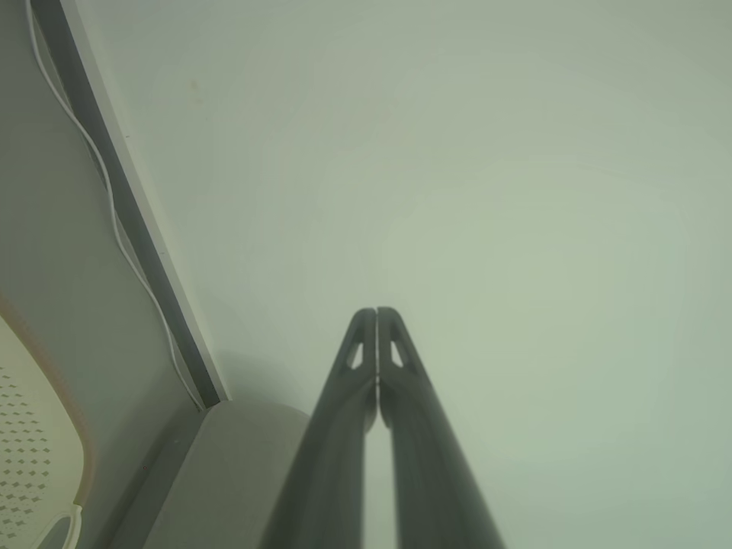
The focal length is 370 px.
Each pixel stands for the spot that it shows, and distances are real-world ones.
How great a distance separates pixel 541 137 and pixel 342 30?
1.079 feet

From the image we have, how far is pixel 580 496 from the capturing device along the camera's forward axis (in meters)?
0.967

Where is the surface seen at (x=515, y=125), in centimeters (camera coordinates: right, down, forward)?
(22.7, -22.5, 55.8)

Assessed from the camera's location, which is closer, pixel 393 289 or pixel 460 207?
pixel 460 207

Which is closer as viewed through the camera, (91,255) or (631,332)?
(91,255)

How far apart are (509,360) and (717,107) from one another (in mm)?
547

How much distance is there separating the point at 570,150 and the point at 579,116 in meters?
0.050

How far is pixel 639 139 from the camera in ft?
1.784

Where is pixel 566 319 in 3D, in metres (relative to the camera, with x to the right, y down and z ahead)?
(0.397, 0.087, 0.709)

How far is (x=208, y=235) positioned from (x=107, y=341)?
25.0 cm

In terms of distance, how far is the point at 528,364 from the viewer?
0.772 meters

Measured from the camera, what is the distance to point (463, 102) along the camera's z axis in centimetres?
55.1

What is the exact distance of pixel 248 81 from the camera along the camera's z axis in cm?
57.2

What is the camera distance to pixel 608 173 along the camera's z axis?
22.54 inches

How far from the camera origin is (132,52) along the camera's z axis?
0.569 m

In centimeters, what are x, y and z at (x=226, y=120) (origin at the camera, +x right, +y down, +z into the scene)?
(-21.9, -24.2, 60.3)

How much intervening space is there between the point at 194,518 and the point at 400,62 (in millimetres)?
746

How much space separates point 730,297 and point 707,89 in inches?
15.33

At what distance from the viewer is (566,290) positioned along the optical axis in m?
0.678

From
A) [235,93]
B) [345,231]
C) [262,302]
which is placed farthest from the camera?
[262,302]

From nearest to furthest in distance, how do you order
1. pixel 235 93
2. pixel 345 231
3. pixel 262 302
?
pixel 235 93, pixel 345 231, pixel 262 302

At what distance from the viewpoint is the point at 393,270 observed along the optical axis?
0.703m

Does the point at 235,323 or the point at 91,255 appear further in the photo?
the point at 235,323
